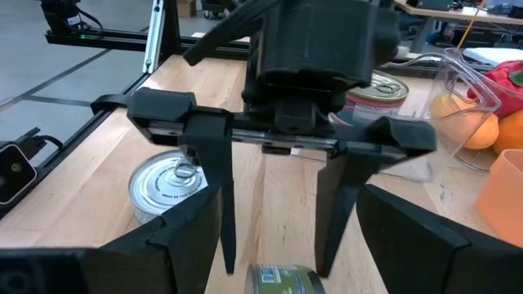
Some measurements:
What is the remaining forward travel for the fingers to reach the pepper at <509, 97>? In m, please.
Looks like 0.270 m.
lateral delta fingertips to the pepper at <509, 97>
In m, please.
My estimate is 0.330 m right.
